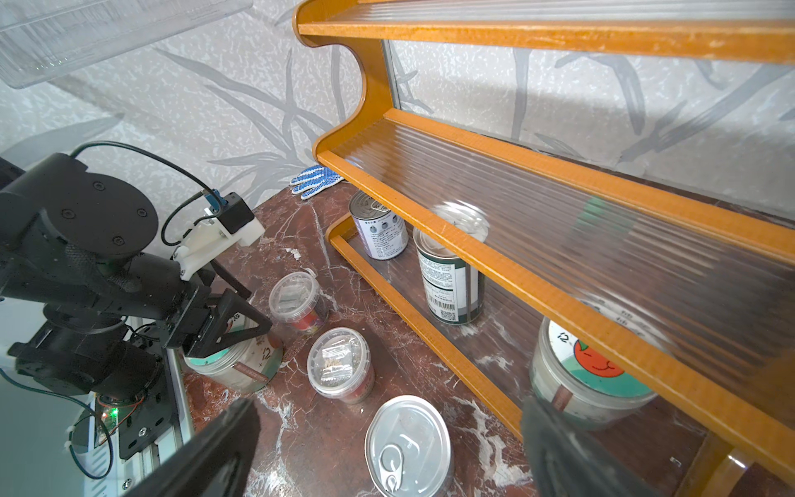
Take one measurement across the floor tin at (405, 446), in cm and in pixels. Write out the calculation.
True span ≈ 7.7 cm
Edge pixels: (364, 446), (451, 446)
Span in the image = 451 − 364 = 87 px
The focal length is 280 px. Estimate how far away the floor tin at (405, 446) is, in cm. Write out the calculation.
Distance = focal length × true span ÷ span in the image = 280 × 7.7 ÷ 87 = 24.8 cm
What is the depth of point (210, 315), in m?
0.285
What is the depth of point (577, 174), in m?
0.257
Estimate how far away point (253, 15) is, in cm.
57.1
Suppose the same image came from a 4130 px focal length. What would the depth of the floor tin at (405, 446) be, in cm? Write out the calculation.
Distance = focal length × true span ÷ span in the image = 4130 × 7.7 ÷ 87 = 365.5 cm
